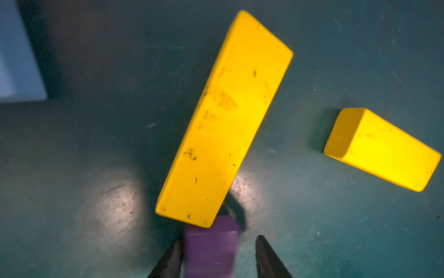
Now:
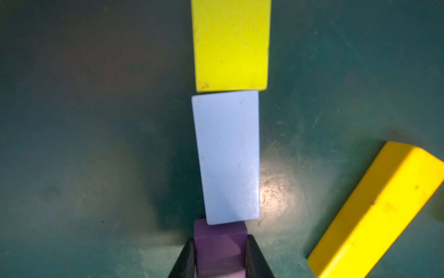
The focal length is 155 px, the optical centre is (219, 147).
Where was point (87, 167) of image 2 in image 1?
out of view
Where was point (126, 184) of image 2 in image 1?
out of view
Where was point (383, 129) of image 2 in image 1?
[222, 8]
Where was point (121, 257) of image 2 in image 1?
out of view
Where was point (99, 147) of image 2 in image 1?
out of view
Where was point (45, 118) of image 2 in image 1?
out of view
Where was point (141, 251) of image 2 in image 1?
out of view
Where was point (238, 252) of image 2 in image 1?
moved
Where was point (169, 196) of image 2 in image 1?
out of view
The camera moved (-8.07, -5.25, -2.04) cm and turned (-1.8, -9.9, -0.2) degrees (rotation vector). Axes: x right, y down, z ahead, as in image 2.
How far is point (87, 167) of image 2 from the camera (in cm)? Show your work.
Match in image 1: out of view, so can't triangulate
Estimated depth ≈ 8.3 cm
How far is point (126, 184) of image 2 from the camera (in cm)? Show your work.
Match in image 1: out of view, so can't triangulate
Estimated depth ≈ 8.7 cm
